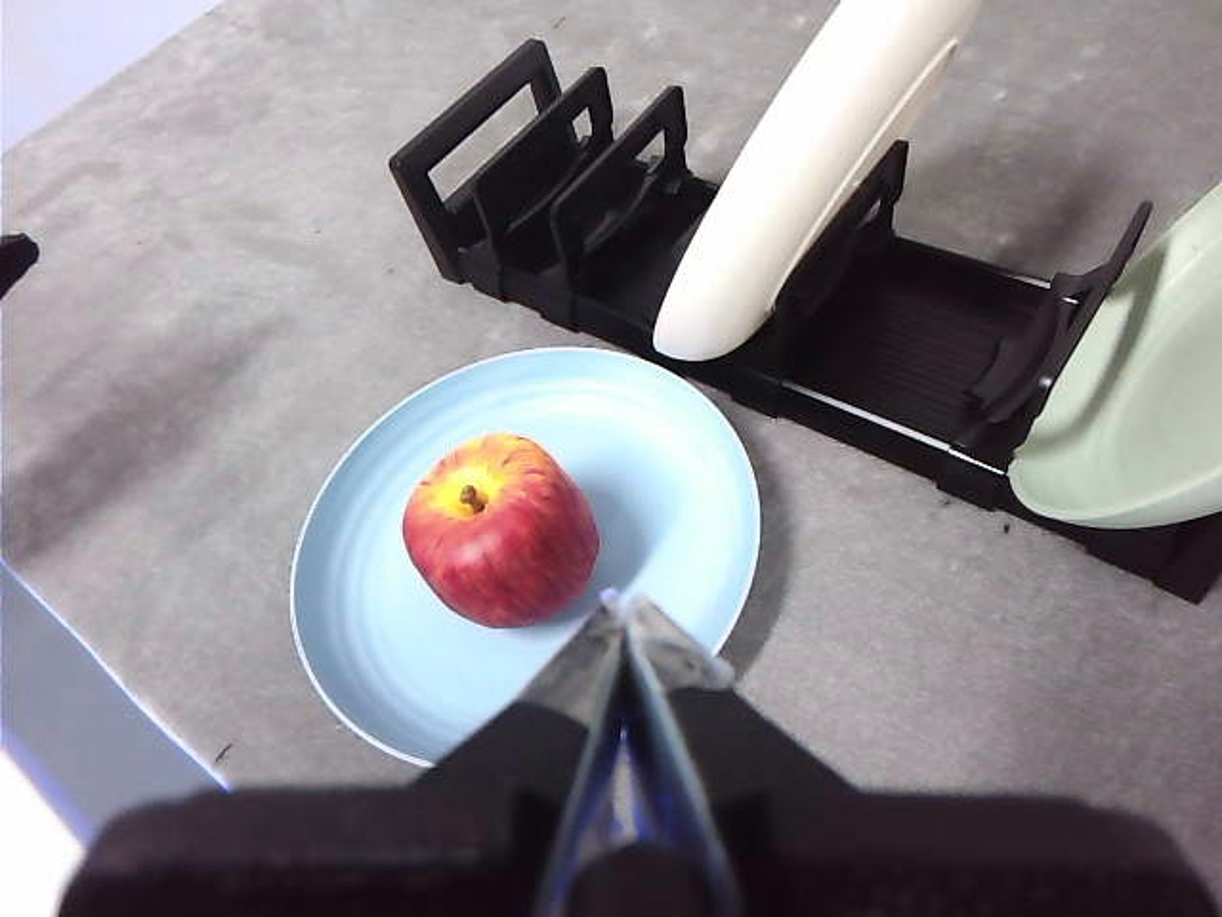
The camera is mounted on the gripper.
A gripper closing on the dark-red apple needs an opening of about 6.6 cm.
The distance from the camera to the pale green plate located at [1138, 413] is 33.4 cm.
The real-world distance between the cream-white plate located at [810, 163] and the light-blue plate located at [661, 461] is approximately 16.2 cm.
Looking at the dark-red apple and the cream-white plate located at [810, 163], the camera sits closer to the cream-white plate.
